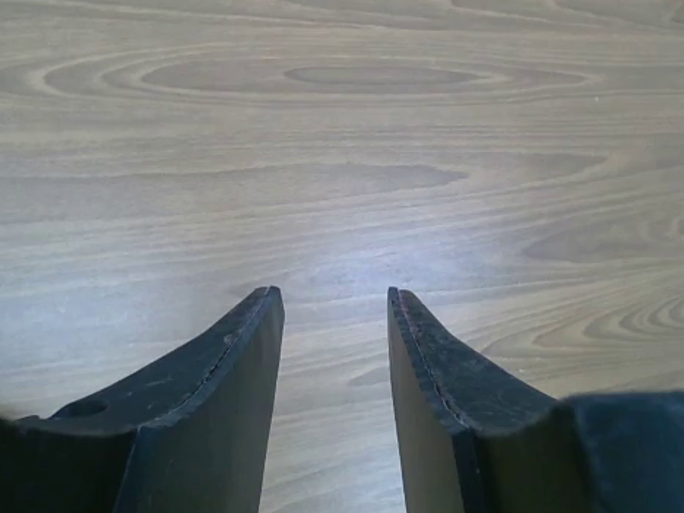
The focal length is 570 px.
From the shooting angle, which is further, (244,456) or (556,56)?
(556,56)

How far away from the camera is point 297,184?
38.6cm

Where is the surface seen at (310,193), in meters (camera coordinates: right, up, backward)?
(-0.021, 0.043, -0.387)

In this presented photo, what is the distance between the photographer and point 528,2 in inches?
18.67

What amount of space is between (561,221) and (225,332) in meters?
0.39

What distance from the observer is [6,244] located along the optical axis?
0.33m

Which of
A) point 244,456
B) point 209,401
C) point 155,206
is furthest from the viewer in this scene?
point 155,206

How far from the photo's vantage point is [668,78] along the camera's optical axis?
506 millimetres

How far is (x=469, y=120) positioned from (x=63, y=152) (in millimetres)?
284

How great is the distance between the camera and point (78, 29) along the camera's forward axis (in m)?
0.36

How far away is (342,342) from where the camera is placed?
1.230 ft

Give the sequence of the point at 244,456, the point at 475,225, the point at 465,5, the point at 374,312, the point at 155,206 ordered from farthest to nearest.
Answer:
the point at 465,5
the point at 475,225
the point at 374,312
the point at 155,206
the point at 244,456

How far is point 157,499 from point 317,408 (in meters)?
0.31

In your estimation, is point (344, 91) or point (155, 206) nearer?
point (155, 206)

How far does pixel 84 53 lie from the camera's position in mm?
360

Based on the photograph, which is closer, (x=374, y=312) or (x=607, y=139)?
(x=374, y=312)

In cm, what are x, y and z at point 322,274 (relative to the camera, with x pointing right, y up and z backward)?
(-1.3, -1.1, -37.9)

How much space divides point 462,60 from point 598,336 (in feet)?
0.78

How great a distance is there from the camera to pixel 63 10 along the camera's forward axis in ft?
1.19

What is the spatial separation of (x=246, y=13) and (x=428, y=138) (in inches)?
6.21

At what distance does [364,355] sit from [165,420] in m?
0.31

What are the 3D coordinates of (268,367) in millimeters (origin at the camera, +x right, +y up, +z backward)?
(-17, -26, -135)

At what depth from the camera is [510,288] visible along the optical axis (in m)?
0.42
